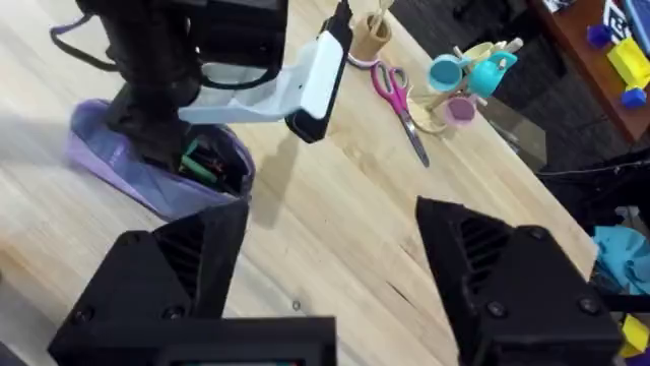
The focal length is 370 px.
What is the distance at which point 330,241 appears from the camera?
546mm

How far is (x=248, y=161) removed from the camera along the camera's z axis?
44.2cm

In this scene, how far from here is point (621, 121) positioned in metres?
1.21

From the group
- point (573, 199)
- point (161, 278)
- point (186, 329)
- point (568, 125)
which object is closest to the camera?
point (186, 329)

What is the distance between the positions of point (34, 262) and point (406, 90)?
1.976 ft

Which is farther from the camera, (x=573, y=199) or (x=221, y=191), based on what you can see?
(x=573, y=199)

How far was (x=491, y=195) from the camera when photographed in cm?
71.2

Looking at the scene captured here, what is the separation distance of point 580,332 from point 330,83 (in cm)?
22.7

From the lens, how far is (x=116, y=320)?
0.336ft

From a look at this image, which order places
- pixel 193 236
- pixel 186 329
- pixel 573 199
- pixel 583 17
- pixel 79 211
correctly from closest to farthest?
pixel 186 329
pixel 193 236
pixel 79 211
pixel 583 17
pixel 573 199

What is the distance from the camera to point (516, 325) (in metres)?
0.10

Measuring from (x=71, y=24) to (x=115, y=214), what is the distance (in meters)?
0.25

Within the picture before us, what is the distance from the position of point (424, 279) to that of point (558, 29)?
107.8 cm

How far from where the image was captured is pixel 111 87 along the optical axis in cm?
47.9

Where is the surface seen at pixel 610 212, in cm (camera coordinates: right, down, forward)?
(160.9, 20.2, 212.4)

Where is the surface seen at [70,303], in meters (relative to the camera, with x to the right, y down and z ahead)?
(-0.278, 0.135, 0.398)

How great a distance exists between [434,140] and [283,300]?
0.40 m

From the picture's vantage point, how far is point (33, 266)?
1.291 ft

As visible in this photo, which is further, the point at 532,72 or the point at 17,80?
the point at 532,72

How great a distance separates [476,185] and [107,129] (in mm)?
604

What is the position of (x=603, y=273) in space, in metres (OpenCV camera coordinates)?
(1.325, 0.466, 1.795)

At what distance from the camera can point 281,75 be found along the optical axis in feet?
0.99

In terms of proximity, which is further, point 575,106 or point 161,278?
point 575,106
